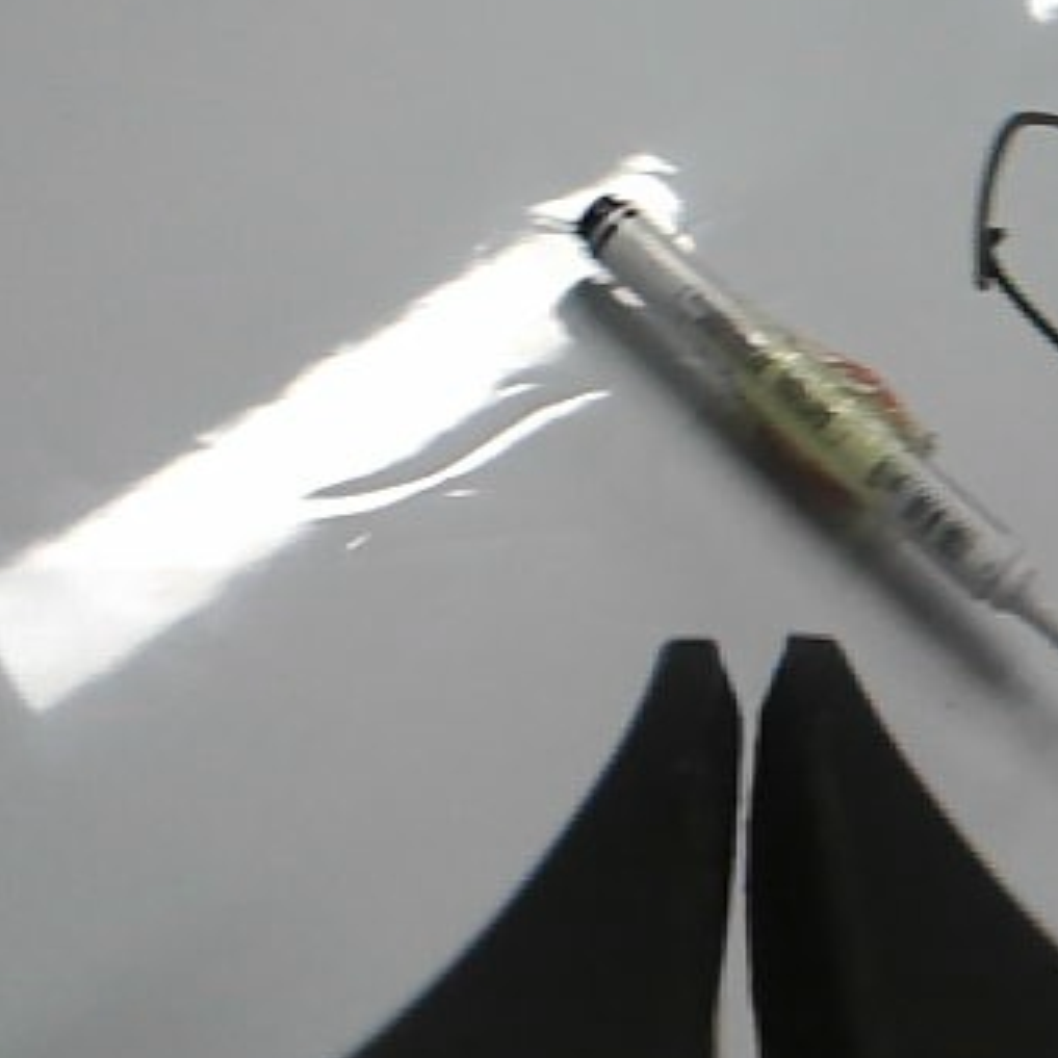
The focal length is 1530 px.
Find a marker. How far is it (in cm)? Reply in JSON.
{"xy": [813, 397], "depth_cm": 30.1}
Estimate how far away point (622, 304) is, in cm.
32.9
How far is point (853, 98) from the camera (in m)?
0.381
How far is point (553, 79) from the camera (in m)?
0.360
